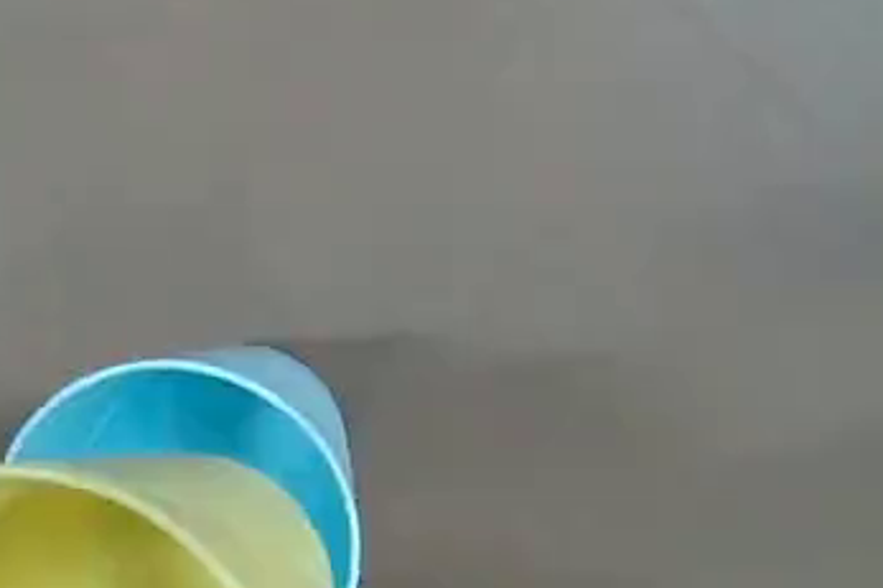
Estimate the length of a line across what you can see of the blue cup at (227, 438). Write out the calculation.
Real size ≈ 7.0 cm
Endpoints: (74, 379), (352, 486)
Size in pixels = √((352 − 74)² + (486 − 379)²) = 298 px
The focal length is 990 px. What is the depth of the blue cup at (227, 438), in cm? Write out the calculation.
Depth = focal length × real size / size in pixels = 990 × 7.0 / 298 = 23.3 cm
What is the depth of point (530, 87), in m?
0.270
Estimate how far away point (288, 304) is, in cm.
28.0
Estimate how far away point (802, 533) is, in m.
0.277
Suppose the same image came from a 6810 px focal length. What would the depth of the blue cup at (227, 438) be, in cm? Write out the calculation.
Depth = focal length × real size / size in pixels = 6810 × 7.0 / 298 = 160.0 cm
